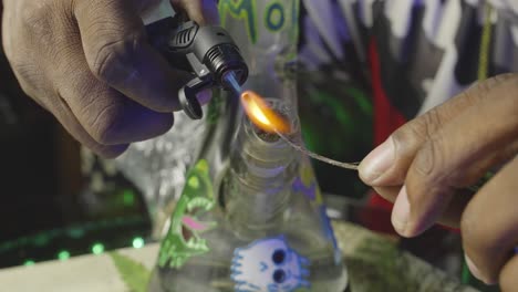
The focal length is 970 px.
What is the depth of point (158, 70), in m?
0.454
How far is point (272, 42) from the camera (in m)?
0.492
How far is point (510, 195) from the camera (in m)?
0.352
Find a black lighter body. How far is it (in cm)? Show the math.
Location: (197, 56)
Edge pixels: (158, 20), (228, 87)
Size in the image = √((228 - 158)² + (87 - 20)²) = 97 px
Real size ≈ 4.3 cm
Distance = focal length · real size / size in the image = 970 · 4.3 / 97 = 43.0 cm
